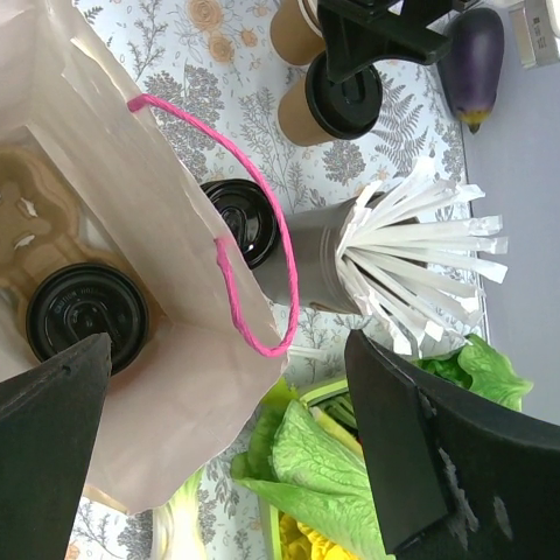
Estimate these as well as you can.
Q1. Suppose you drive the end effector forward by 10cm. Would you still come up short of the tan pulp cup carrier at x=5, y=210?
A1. yes

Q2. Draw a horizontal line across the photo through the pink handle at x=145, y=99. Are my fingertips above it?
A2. no

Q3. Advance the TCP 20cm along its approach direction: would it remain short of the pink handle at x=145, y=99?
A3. no

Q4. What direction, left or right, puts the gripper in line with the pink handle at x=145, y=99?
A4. left

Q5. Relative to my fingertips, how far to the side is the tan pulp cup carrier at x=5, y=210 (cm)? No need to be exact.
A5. left: 20cm

